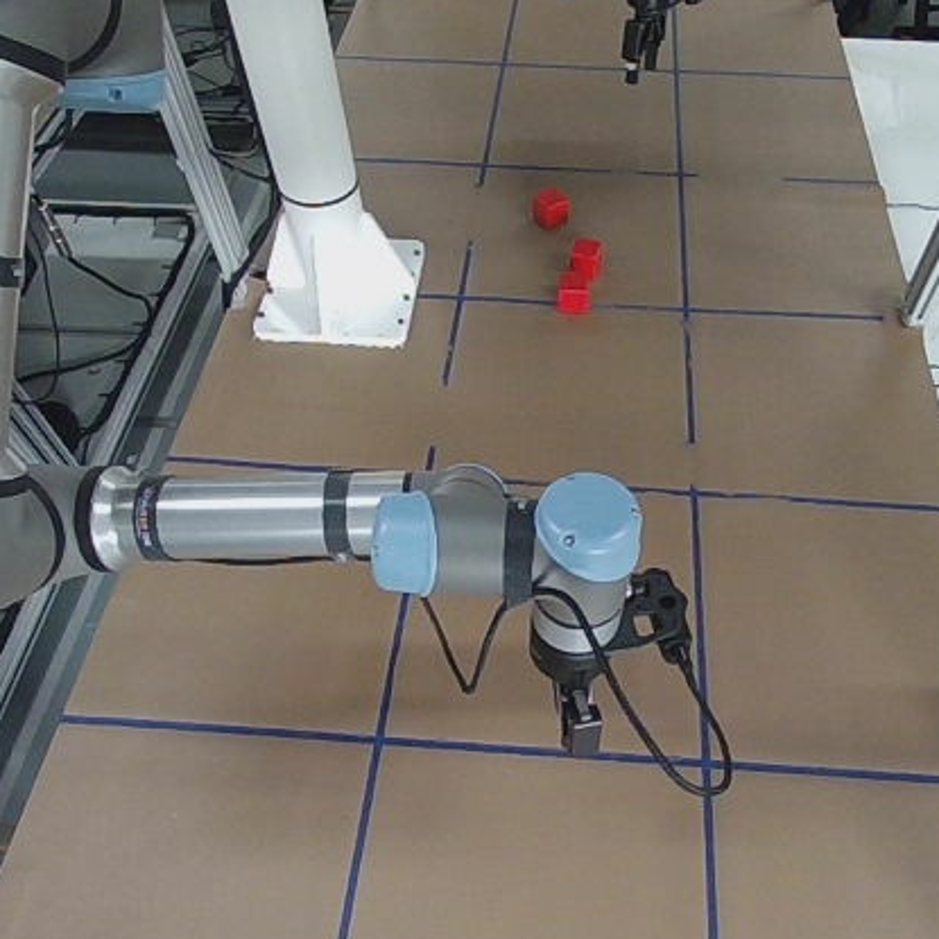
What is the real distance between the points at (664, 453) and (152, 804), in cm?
83.1
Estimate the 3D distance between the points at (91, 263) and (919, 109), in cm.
239.5
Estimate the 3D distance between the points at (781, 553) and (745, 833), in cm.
39.7
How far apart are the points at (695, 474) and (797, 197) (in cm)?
73.5
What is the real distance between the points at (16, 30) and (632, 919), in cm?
94.7
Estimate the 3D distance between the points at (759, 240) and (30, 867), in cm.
148.7
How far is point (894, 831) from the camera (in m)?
0.961
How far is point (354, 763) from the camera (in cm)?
100.7
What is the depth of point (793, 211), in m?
1.632
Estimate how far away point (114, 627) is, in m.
1.108
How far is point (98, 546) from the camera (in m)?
0.715
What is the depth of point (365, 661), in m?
1.084
